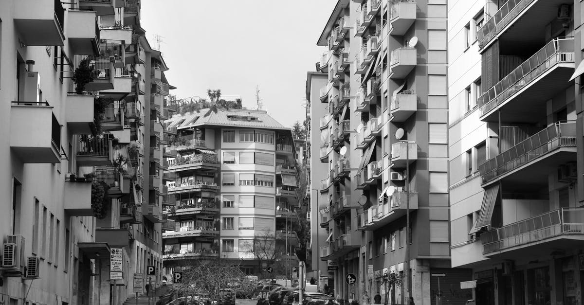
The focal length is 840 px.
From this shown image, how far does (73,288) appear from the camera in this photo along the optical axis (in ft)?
108

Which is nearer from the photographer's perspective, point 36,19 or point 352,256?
point 36,19

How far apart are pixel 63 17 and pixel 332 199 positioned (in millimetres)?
55547

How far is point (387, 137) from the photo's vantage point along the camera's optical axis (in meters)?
53.7

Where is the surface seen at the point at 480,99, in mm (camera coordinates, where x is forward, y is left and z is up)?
(34094, -7597, 2123)

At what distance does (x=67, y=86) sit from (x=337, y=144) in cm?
4505

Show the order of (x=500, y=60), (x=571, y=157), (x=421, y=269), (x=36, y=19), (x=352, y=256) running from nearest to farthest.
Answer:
(x=36, y=19)
(x=571, y=157)
(x=500, y=60)
(x=421, y=269)
(x=352, y=256)

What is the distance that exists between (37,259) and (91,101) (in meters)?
10.5

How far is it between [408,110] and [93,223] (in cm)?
1972

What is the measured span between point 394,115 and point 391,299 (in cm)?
1210

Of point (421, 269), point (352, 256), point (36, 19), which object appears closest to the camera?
point (36, 19)

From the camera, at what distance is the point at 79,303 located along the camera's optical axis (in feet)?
120

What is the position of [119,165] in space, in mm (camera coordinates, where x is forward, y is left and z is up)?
(45281, 9229, -679)

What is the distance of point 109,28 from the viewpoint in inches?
1769

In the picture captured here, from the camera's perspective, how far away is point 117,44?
39.1m

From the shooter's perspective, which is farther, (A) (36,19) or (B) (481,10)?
(B) (481,10)

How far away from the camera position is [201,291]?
3766 cm

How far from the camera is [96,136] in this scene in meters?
34.2

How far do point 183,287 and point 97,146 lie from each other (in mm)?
7878

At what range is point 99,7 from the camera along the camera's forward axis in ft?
110

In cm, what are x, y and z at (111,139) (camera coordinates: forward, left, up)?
(3591, 767, 56)

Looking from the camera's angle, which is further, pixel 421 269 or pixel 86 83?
pixel 421 269

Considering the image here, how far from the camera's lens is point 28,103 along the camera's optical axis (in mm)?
19297
